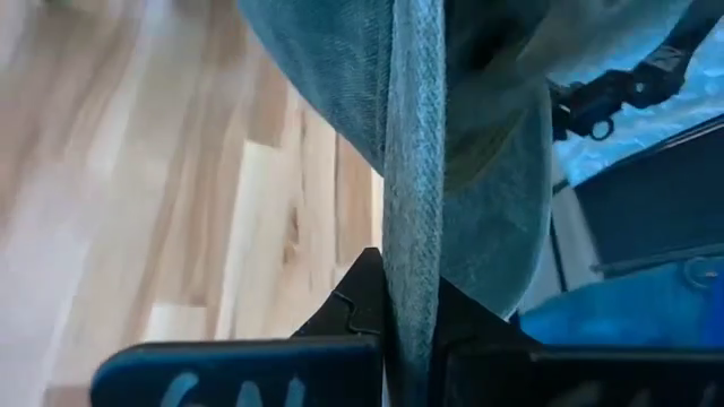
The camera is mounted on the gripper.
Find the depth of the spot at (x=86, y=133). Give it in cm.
Roughly 26.6 cm.

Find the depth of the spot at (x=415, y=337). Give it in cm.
Roughly 6.8 cm.

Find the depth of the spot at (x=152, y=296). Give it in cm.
Roughly 25.4 cm.

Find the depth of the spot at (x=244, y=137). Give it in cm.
Roughly 33.2 cm.

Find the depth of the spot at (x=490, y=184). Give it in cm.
Roughly 15.6 cm.

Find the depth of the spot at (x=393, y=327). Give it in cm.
Roughly 7.3 cm.

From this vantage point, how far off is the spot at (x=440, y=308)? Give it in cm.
Roughly 7.0 cm.

